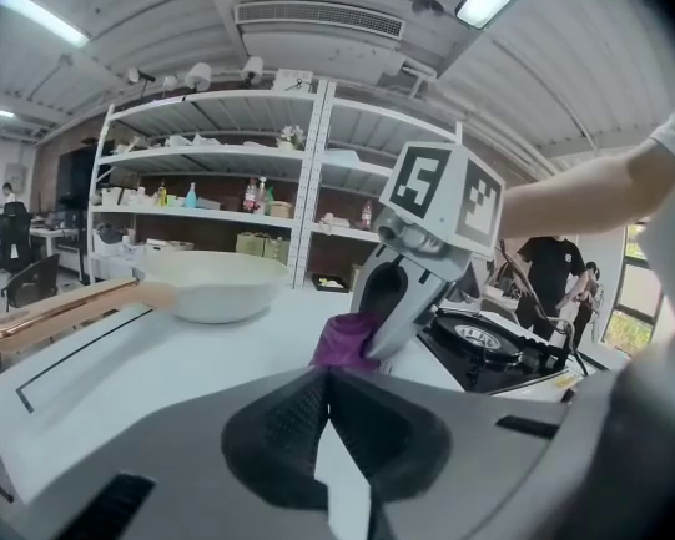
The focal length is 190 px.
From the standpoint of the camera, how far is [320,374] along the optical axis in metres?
0.10

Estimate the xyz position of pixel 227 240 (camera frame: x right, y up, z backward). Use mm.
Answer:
(-1049, 296, -1631)

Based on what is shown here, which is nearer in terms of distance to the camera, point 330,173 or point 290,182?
point 330,173

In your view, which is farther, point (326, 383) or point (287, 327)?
point (287, 327)

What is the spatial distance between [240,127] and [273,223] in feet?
3.95

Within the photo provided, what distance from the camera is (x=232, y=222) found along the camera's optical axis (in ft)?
5.30

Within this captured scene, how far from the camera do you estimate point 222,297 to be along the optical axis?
0.24 metres

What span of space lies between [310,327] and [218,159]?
141.2cm

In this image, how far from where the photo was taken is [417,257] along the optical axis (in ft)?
0.52

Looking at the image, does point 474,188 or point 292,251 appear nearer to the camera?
point 474,188

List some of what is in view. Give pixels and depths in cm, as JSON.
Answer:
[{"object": "cloth", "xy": [344, 339], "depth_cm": 15.4}, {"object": "stove", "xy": [488, 339], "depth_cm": 22.1}]

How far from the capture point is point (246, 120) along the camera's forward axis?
4.124 ft

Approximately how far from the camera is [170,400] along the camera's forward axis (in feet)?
0.40

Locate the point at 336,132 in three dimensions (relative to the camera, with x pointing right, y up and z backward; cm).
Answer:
(0.5, 117.8, -142.4)

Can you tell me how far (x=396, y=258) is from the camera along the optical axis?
183mm

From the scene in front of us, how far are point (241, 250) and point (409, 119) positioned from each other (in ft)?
4.66

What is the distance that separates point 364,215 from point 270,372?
4.020 feet

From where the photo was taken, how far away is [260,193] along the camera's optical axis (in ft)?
3.72
